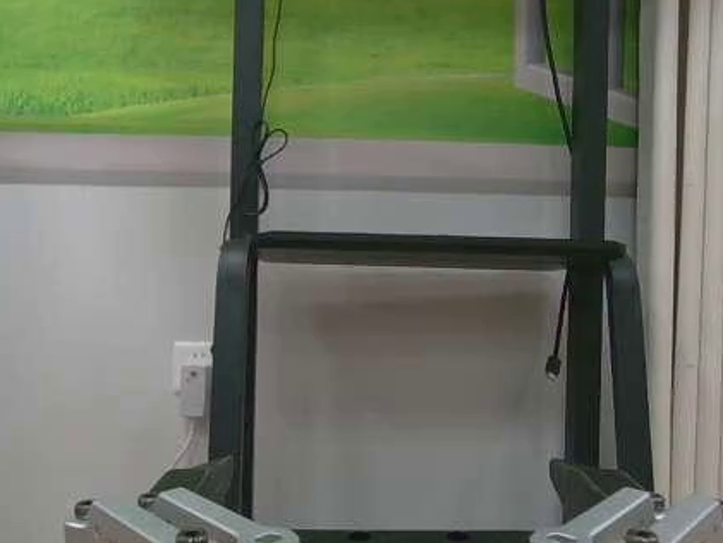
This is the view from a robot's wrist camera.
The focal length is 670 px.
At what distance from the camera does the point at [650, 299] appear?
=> 102.5 centimeters
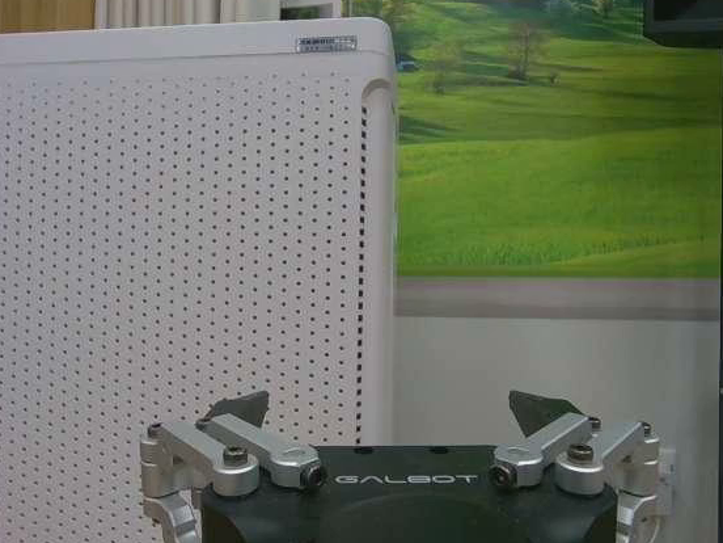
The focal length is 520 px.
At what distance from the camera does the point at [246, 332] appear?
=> 59.8 centimeters
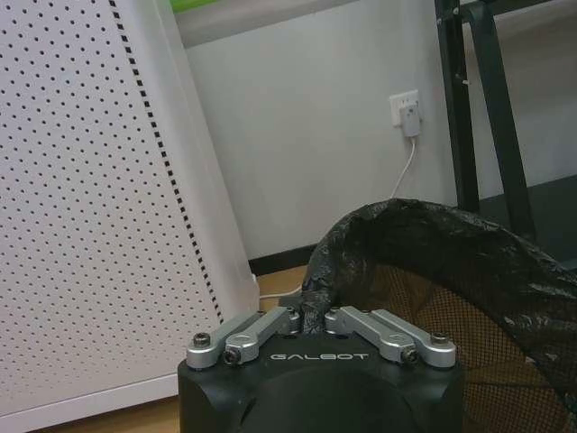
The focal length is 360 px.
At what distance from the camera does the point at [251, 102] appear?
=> 98.8 centimeters
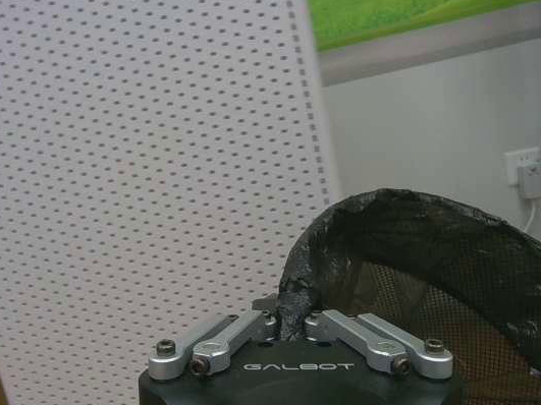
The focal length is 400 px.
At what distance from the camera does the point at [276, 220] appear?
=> 53.1 centimeters
